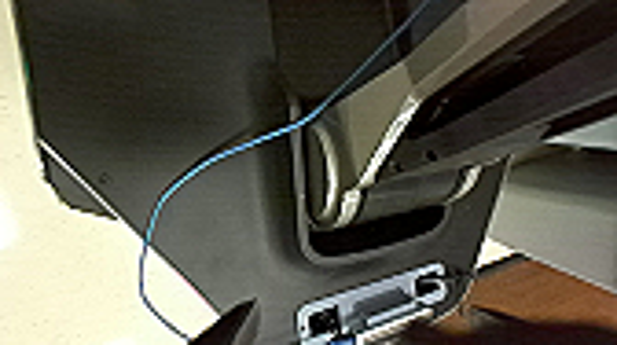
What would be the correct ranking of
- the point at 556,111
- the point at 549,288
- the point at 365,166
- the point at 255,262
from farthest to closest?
the point at 549,288, the point at 255,262, the point at 365,166, the point at 556,111

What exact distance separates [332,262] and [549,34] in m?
0.280

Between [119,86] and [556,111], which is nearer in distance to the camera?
[556,111]

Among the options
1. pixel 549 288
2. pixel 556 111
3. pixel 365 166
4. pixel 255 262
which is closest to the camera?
pixel 556 111

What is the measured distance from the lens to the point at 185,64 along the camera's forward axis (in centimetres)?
32.7

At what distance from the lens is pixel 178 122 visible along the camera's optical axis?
0.325 metres

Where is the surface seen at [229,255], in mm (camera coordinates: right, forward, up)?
(-83, 350, -87)

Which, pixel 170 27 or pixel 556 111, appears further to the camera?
pixel 170 27

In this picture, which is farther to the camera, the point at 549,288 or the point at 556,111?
the point at 549,288

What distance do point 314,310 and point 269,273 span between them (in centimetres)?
7.2

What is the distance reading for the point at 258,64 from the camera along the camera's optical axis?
1.149ft

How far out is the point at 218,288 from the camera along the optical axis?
13.73 inches

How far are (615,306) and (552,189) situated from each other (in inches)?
41.32

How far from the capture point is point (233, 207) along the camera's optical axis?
34.6 cm

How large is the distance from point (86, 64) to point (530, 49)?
34.1 cm

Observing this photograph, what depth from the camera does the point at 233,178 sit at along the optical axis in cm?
34.3

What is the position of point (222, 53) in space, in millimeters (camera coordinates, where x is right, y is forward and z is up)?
(-87, 338, 121)

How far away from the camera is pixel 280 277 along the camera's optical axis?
1.220ft

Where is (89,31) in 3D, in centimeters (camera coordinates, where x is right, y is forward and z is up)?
(-19.7, 30.0, 12.8)

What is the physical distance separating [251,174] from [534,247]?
2.722ft

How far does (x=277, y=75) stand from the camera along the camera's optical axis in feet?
1.158

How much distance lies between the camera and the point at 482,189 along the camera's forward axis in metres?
0.501

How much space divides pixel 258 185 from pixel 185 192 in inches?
2.86
